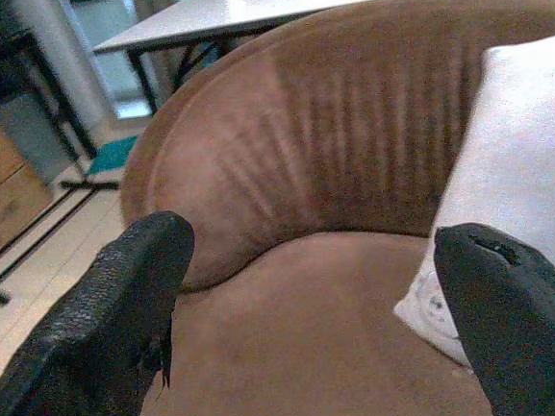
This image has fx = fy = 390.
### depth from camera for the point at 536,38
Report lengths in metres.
0.519 m

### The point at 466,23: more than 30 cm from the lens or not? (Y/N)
Y

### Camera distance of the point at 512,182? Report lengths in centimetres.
40.3 cm

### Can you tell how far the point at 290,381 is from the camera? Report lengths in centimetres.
49.9 cm

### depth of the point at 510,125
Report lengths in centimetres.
42.6 cm

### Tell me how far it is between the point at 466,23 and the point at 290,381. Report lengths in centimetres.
55.3 cm

